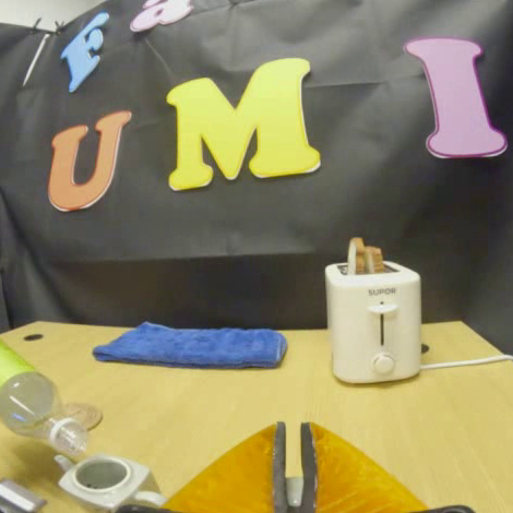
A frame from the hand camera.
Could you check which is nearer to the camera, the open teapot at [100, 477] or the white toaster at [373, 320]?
The open teapot
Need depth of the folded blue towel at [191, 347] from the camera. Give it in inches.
25.0in
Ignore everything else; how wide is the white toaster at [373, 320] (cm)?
12.7cm
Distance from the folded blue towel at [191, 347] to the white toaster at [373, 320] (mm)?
344mm
